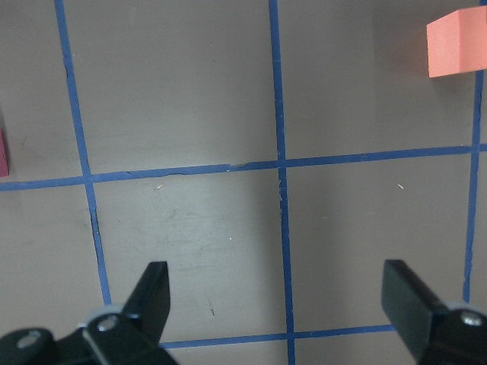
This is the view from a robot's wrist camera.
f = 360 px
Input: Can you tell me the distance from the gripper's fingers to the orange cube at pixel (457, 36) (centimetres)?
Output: About 34.0 centimeters
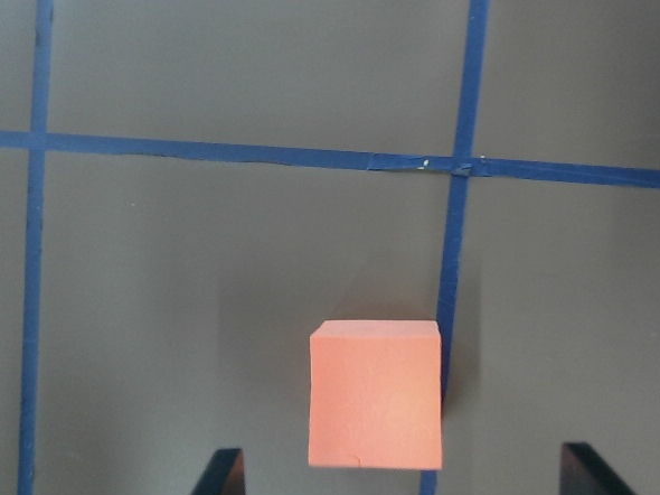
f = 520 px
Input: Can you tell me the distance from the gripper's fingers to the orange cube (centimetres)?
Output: About 7.0 centimeters
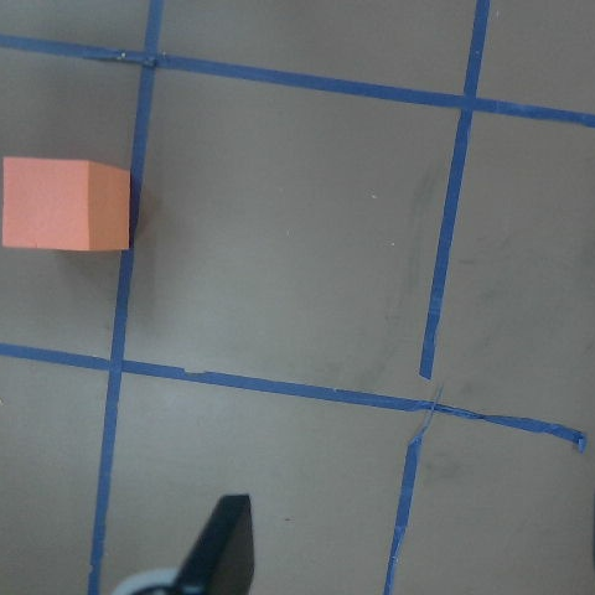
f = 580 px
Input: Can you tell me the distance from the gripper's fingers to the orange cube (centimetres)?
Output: About 33.9 centimeters
